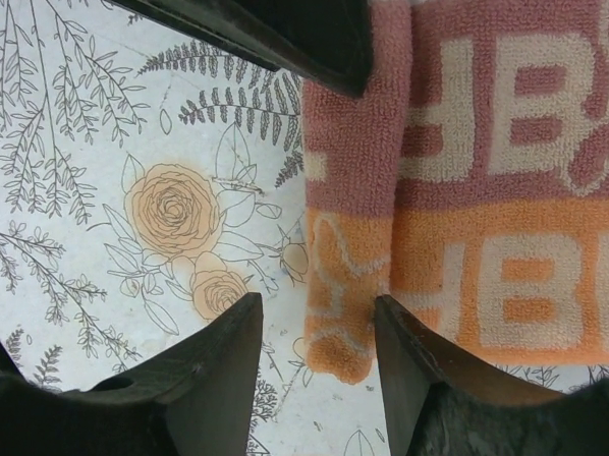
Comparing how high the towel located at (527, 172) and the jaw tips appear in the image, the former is higher.
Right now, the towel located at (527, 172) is 8.2cm from the gripper tips.
